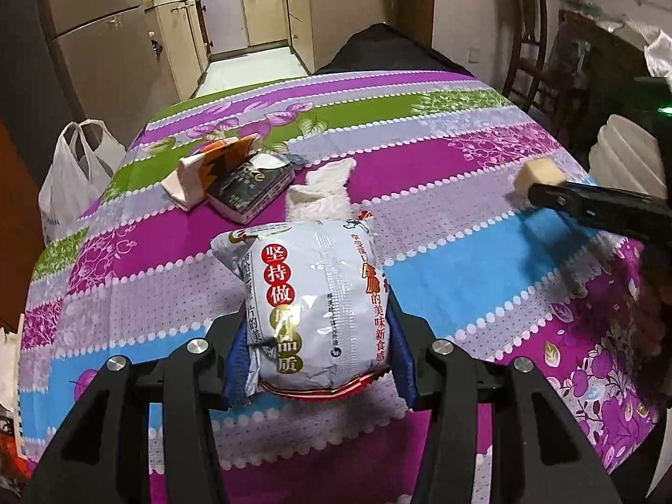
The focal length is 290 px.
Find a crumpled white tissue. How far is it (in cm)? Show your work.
Position in the image: (322, 192)
Edges: (287, 191), (346, 189)
Span in pixels = √((346 - 287)² + (191 - 189)²) = 59 px
Physical span ≈ 3.9 cm
Distance = focal length · physical span / span in pixels = 290 · 3.9 / 59 = 19.2 cm
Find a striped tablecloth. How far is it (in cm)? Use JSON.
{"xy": [438, 181], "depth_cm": 23.0}
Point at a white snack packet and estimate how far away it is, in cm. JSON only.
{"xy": [312, 301], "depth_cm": 8.4}
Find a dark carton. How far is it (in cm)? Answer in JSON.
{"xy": [252, 188], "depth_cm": 21.0}
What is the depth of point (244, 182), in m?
0.213
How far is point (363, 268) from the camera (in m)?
0.095
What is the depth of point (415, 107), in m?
0.325
